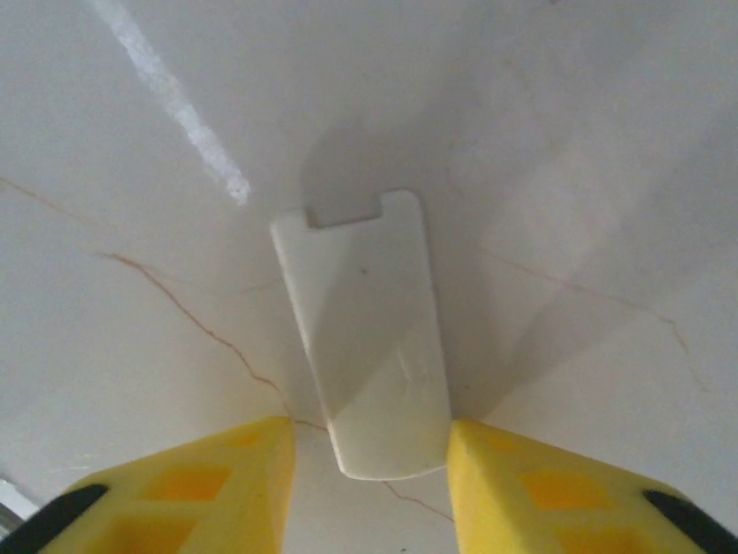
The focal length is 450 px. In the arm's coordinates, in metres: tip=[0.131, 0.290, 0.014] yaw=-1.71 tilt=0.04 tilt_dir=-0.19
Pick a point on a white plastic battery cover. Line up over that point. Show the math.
White plastic battery cover: at (363, 313)
Spot straight below the gripper: (373, 439)
Offset right in the image ≈ -0.002 m
Offset up in the image ≈ 0.029 m
Image right, in the arm's axes = (cos(yaw), sin(yaw)) = (cos(-1.71), sin(-1.71)) = (-0.139, -0.990)
Image up, in the arm's axes = (-sin(yaw), cos(yaw)) = (0.990, -0.139)
Move = offset right × image right + offset up × image up = -0.002 × (-0.139, -0.990) + 0.029 × (0.990, -0.139) = (0.029, -0.002) m
Goal = tip + move = (0.131, 0.290) + (0.029, -0.002) = (0.160, 0.288) m
Length of the move = √(0.029² + (-0.002)²) = 0.029 m
Lined up before the move (within 0.02 m)? 0.029 ≥ 0.02, so no
